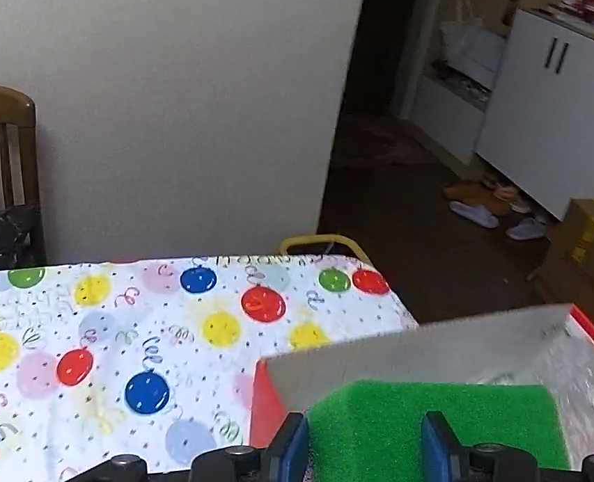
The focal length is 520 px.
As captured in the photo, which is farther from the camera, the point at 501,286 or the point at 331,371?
the point at 501,286

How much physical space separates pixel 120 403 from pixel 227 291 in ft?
0.546

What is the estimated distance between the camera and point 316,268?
56.6cm

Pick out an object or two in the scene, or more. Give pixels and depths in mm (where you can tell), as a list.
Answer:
- bench (21, 366): 398 mm
- red box (272, 414)

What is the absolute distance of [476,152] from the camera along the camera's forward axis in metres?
2.503

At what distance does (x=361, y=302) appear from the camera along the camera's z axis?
1.736 feet

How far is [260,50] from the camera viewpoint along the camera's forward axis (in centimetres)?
112.2

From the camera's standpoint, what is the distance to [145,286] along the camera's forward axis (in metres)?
0.505

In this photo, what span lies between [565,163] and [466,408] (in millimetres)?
2121

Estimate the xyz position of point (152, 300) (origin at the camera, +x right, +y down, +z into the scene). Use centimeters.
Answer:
(-14.0, 5.4, 49.0)

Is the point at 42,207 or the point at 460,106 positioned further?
the point at 460,106

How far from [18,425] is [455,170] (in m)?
2.610

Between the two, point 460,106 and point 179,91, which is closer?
point 179,91

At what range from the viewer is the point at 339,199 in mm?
2246

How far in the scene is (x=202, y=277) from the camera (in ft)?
1.728

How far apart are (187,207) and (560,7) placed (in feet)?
6.425

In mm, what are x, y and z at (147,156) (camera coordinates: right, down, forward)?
(-348, -199, 1172)

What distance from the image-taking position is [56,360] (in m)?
0.412
